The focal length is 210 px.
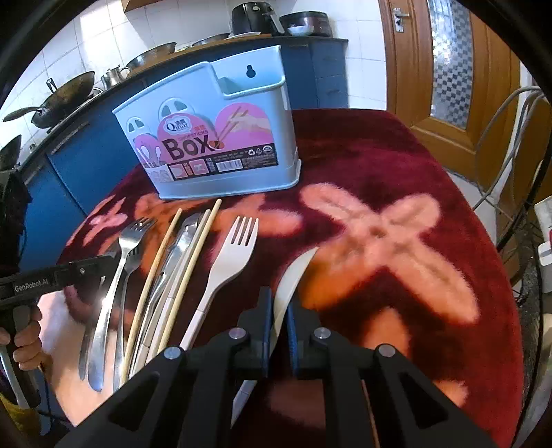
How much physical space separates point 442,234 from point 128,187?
447mm

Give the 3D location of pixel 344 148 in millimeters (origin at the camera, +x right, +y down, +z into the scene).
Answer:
(88, -120, 249)

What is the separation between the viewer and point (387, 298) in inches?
4.32

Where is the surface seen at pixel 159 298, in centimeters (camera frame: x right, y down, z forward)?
(-8.7, 4.4, 13.5)

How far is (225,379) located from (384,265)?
11.6cm

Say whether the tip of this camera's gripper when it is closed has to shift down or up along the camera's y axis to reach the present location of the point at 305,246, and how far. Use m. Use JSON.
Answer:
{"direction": "up", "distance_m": 0.031}

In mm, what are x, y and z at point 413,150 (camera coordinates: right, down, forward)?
(187, -122, 227)

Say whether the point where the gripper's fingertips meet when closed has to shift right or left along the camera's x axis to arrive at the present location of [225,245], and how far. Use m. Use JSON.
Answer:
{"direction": "left", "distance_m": 0.040}

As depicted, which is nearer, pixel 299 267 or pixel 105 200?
pixel 299 267

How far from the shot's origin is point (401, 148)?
23.4cm

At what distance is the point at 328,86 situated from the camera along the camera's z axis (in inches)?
40.03

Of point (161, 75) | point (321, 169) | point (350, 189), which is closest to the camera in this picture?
point (350, 189)

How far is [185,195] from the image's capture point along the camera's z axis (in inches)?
9.29

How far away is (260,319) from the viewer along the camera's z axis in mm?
90

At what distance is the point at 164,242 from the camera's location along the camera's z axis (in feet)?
0.572

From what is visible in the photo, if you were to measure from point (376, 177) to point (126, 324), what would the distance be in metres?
0.270

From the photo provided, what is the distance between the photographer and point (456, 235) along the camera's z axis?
0.130m

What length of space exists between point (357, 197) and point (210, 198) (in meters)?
0.151

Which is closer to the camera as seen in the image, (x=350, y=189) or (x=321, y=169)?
(x=350, y=189)

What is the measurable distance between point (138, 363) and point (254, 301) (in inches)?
3.71

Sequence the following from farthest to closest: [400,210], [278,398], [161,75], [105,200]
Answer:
[161,75] > [105,200] > [400,210] > [278,398]

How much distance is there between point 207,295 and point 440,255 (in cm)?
16.7

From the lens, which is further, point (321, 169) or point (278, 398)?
point (321, 169)

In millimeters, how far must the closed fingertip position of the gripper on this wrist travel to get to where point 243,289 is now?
23

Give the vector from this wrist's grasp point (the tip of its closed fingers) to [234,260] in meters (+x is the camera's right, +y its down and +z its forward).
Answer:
(-0.031, -0.021, 0.019)

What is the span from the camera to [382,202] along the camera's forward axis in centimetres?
17.3

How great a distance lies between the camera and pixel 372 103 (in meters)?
1.127
